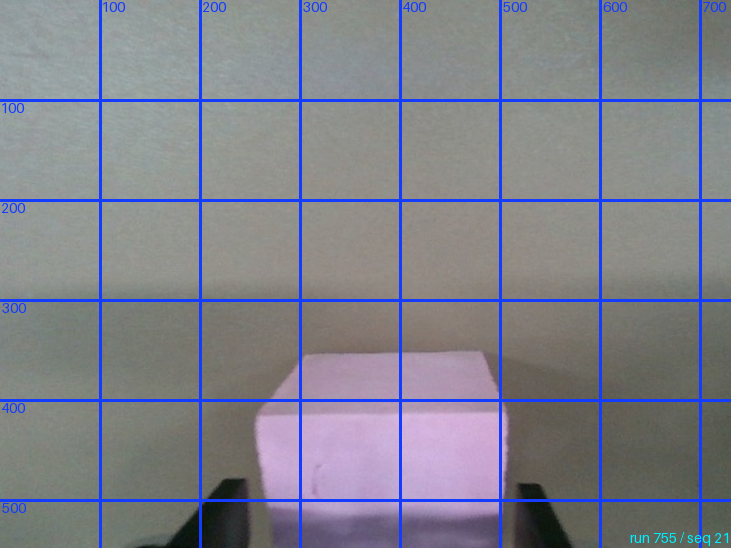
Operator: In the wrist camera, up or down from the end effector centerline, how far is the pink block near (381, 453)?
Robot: up 3.3cm
